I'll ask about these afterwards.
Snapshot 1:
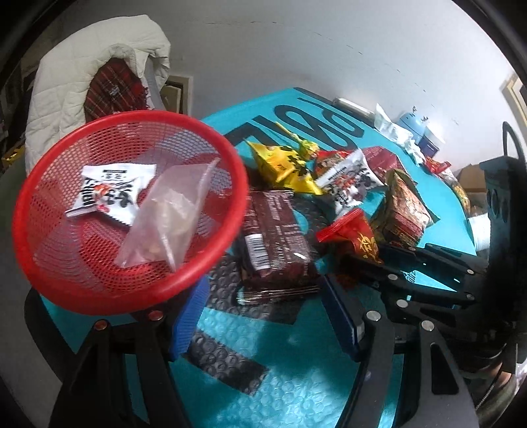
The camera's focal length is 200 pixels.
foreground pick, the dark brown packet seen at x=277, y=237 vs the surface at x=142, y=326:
the surface at x=142, y=326
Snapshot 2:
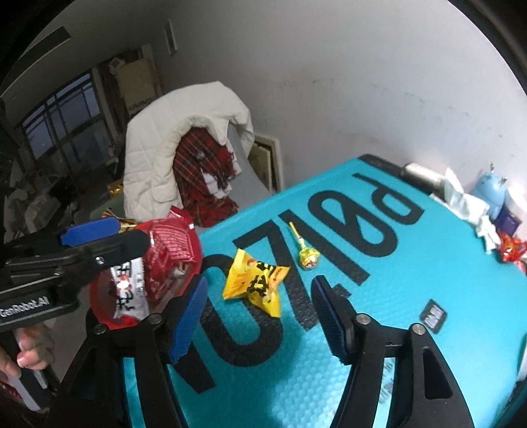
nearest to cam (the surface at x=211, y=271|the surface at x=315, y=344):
the surface at x=315, y=344
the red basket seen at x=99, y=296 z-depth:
19.7 centimeters
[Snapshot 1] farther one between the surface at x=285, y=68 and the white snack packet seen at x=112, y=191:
the surface at x=285, y=68
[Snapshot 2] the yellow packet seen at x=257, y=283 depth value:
20.6 centimeters
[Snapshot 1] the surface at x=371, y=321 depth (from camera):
6.8 centimeters
